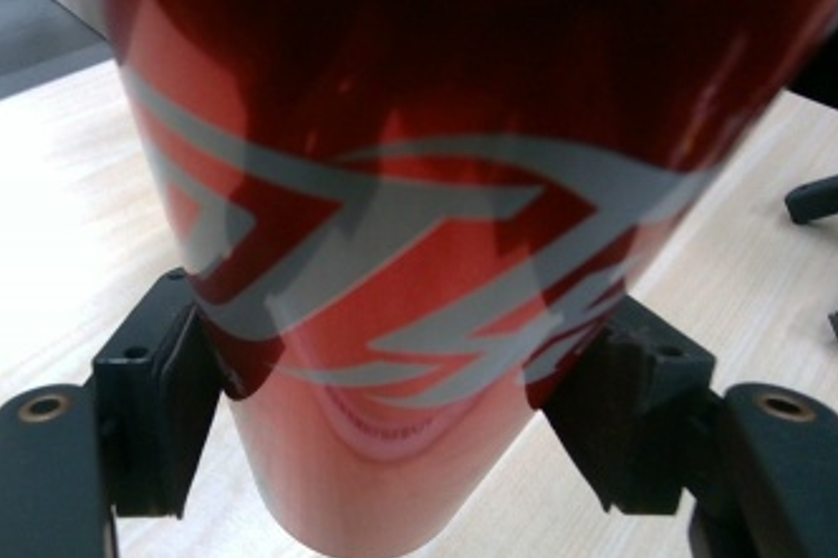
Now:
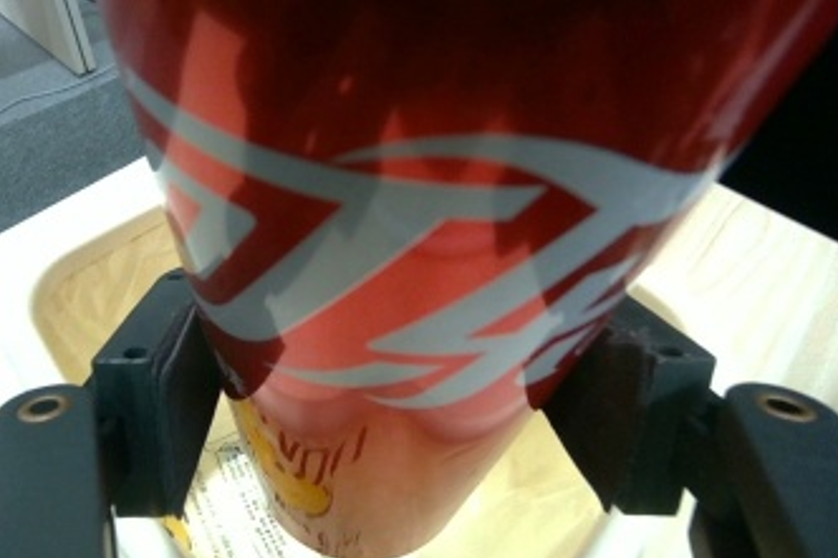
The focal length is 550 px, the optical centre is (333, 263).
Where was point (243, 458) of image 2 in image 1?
hidden
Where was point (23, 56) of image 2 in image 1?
[76, 39]
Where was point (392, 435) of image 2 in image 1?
moved
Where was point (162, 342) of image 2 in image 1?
on the gripper
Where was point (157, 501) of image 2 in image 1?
on the gripper
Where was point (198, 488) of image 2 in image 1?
hidden
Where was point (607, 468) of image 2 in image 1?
on the gripper
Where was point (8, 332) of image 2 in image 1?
out of view
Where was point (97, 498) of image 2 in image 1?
on the gripper
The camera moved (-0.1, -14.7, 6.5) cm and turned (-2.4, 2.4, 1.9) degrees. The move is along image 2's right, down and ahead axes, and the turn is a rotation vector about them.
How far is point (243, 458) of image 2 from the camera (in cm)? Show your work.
Match in image 1: hidden, so can't triangulate
Depth by eye ≈ 26.1 cm
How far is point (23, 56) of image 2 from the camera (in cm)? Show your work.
Match in image 1: (76, 39)
Lens distortion: small
With the camera's turn undone = (76, 39) rotated by (2.4, -2.4, -1.9) degrees = (34, 16)
Parallax in y = 16 − 56 = -40 px
Pixels from centre = 16 − 263 = -247 px
Depth = (focal length × move down − pixels from centre × move ahead) / parallax = (550 × (-14.7) − (-247) × 6.5) / (-40) = (-8085 − (-1605.5)) / (-40) = -6479.5 / (-40) = 162.0 cm
